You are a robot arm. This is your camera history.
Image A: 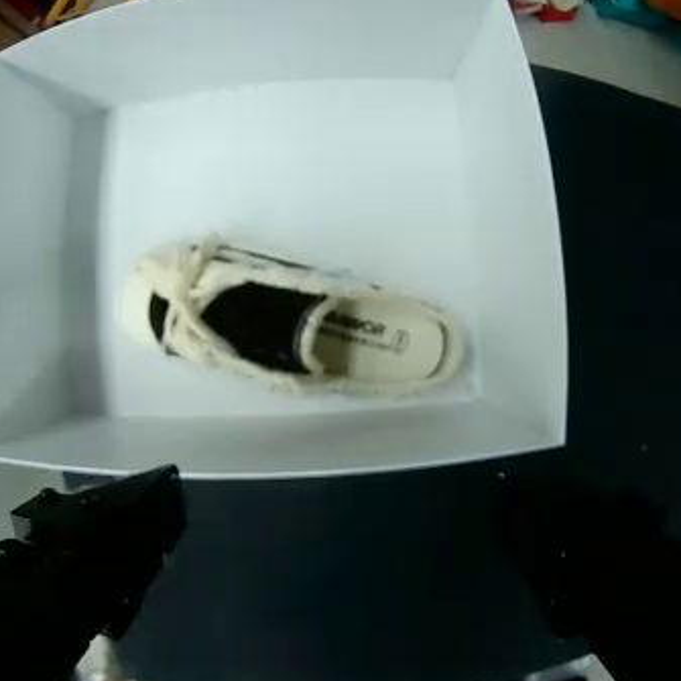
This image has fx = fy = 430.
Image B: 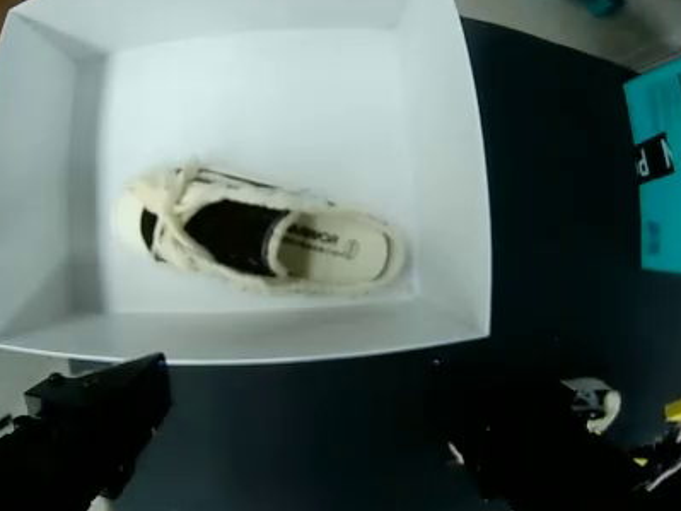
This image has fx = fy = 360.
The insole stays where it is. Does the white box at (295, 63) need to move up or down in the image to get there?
Down
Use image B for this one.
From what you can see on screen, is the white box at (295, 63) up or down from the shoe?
Up
